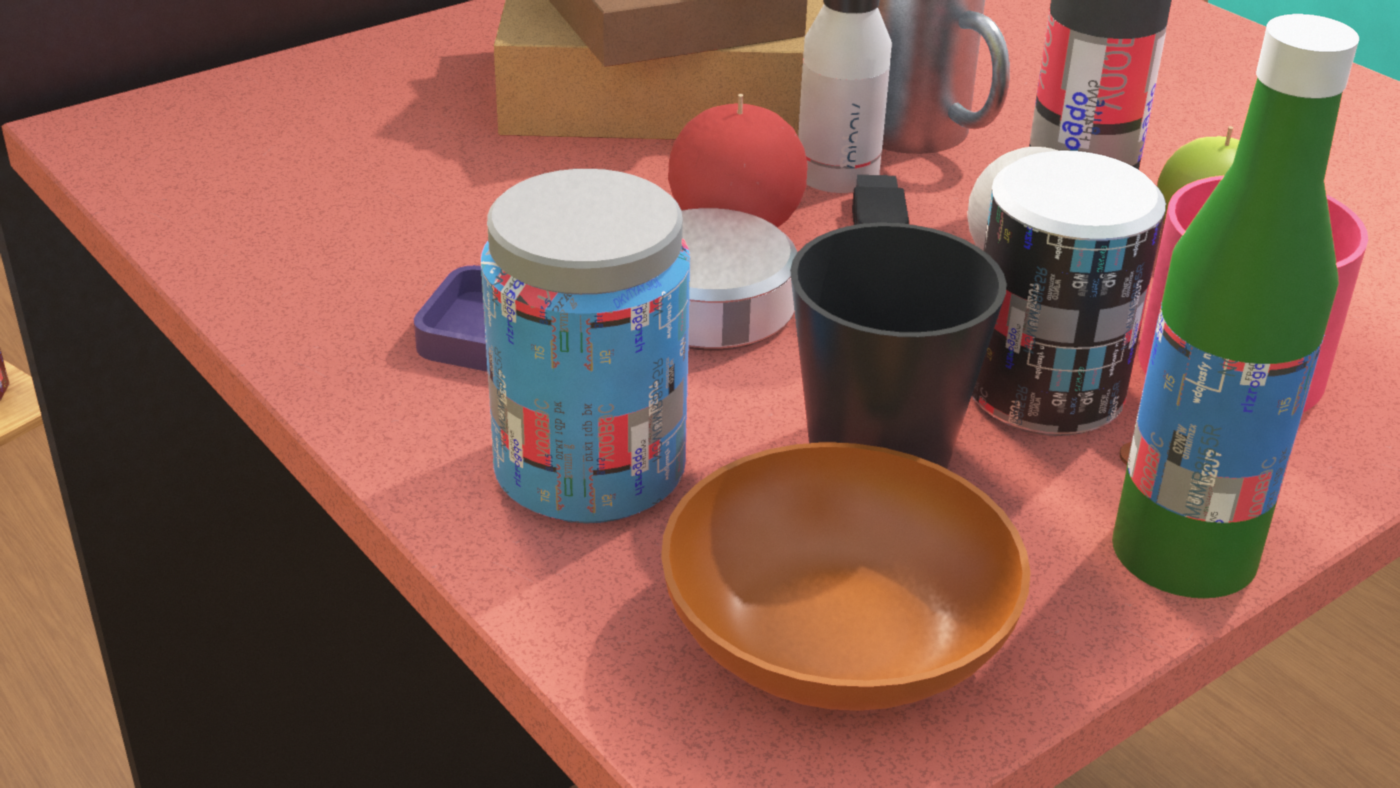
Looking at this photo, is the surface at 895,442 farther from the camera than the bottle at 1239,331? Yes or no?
Yes
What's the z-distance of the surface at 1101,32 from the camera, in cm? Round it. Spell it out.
Eighty-six centimetres
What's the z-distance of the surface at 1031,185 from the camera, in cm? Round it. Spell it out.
Seventy-four centimetres
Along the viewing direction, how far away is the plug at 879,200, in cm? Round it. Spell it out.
Ninety-two centimetres
